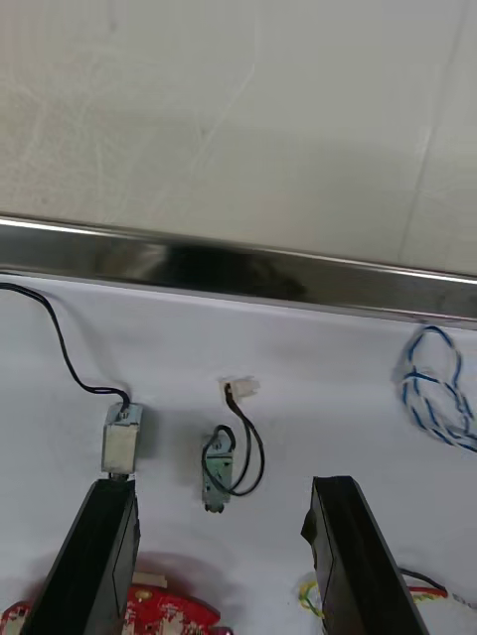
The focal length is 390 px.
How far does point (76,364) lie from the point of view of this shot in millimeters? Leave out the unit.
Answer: 124
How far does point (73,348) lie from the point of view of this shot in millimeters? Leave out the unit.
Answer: 122
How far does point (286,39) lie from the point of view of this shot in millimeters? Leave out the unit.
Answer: 102
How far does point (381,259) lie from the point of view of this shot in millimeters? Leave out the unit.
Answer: 124
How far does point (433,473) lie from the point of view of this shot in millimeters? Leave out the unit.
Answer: 153
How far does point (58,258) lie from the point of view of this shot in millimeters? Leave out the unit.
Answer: 85
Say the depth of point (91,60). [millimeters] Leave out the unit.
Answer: 100
